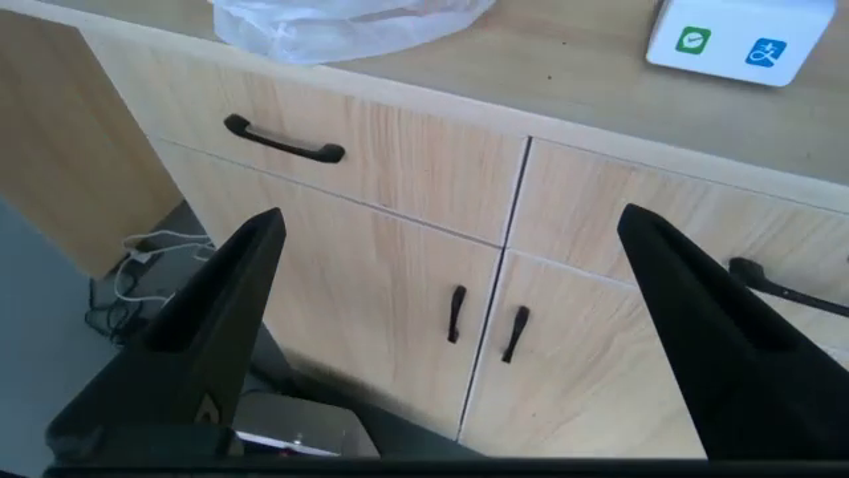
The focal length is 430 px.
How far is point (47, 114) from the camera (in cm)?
107.4
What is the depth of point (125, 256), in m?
1.44
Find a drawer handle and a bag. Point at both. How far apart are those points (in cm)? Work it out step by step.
Drawer handle: at (744, 267), depth ≈ 31.4 cm
Bag: at (305, 32), depth ≈ 31.9 cm
Gap in the image plane ≈ 36.7 cm
Depth gap = 31.9 − 31.4 = 0.5 cm
Total distance = √(gap in the image plane² + depth gap²) = √(36.7² + 0.5²) = 36.7 cm
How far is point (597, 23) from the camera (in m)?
0.36
